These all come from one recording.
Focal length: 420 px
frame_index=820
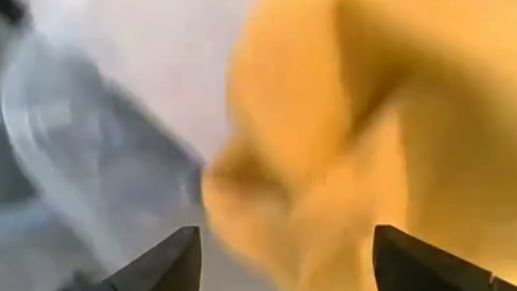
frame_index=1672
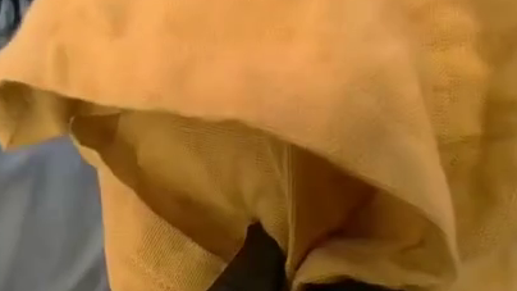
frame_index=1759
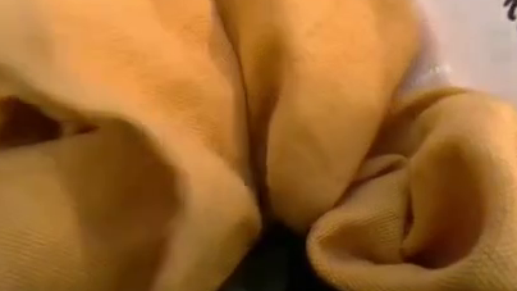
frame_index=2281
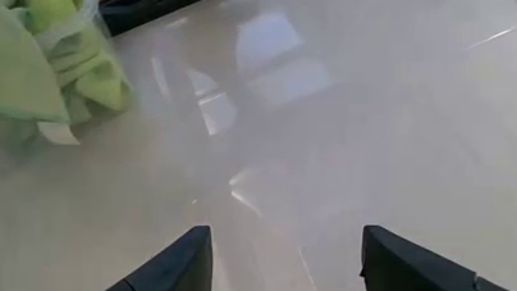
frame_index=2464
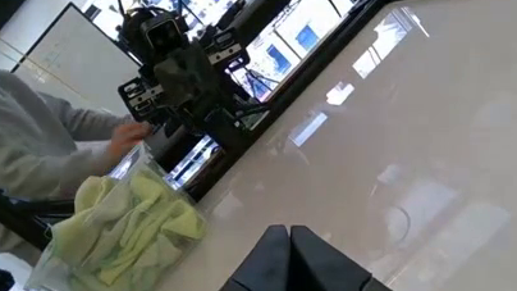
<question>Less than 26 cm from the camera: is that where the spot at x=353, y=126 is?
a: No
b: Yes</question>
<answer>a</answer>
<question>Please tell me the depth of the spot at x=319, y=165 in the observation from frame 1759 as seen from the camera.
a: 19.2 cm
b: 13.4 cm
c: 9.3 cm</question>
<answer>c</answer>
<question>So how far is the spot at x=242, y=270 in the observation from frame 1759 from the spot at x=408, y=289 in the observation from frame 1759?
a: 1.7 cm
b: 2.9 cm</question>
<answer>b</answer>
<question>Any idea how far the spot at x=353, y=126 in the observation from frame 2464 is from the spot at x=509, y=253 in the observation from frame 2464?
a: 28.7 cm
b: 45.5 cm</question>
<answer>a</answer>
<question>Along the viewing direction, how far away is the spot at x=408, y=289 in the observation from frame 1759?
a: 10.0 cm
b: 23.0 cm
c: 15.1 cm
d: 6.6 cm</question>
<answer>d</answer>
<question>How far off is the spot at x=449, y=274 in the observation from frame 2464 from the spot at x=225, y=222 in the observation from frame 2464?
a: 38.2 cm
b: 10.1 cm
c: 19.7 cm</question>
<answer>a</answer>
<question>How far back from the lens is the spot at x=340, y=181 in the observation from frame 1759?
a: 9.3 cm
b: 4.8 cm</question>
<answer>a</answer>
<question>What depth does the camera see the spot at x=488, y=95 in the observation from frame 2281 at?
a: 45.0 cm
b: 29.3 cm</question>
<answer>a</answer>
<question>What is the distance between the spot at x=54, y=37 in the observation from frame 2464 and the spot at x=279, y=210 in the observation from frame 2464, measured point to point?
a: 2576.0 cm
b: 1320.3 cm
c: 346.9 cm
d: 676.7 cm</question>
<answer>c</answer>
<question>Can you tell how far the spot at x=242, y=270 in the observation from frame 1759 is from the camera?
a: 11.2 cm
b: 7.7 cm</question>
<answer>b</answer>
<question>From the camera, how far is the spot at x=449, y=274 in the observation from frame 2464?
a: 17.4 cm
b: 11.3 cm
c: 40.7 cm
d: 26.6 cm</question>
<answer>d</answer>
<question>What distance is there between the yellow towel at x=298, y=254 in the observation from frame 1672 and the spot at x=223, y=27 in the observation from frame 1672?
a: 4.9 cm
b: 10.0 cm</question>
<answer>a</answer>
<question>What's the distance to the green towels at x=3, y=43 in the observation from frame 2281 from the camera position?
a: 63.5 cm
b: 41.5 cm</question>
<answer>b</answer>
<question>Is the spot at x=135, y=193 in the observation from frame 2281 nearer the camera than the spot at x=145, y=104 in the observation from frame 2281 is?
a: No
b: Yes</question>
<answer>b</answer>
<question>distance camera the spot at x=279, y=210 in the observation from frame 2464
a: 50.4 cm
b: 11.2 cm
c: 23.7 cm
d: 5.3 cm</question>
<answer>a</answer>
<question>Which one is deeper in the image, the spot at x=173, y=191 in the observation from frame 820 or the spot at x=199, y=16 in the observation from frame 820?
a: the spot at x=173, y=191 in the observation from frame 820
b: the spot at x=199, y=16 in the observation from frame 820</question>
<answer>a</answer>
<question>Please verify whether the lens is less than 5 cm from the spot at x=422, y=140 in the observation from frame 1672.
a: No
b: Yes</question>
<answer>a</answer>
